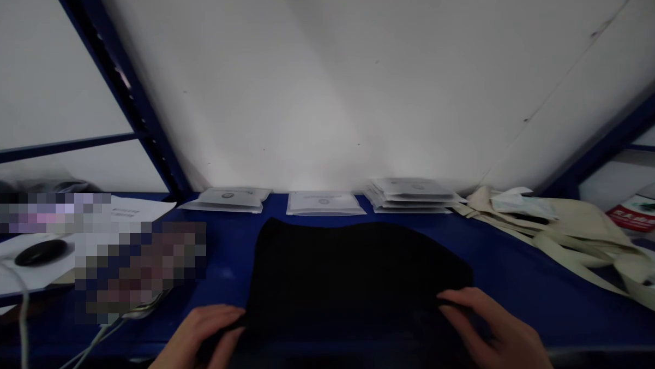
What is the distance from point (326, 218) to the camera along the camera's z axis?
411 mm

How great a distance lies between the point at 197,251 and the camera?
308mm

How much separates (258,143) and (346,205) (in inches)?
12.52

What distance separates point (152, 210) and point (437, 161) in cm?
81.7

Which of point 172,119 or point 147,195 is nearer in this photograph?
point 172,119

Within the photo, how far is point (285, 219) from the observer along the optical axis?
1.273ft

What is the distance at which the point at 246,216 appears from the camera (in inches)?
15.19

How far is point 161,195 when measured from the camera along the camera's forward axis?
467 mm

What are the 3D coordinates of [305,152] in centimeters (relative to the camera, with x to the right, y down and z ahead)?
(-5.9, -11.3, 45.6)

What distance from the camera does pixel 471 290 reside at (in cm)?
22.5

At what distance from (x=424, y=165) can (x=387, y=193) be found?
0.633ft

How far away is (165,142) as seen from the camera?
391mm

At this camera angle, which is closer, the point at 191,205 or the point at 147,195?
the point at 191,205

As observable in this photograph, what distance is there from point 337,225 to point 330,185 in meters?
0.190

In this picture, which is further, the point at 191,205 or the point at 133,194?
the point at 133,194

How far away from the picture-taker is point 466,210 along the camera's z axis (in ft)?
1.644

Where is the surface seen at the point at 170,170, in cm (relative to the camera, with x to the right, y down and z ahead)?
(-44.2, -5.1, 43.4)

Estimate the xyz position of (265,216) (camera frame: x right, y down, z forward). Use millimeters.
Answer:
(-148, 100, 395)

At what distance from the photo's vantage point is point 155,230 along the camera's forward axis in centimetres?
32.0

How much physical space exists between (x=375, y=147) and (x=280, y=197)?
1.048 feet

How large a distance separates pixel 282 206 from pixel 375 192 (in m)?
0.266
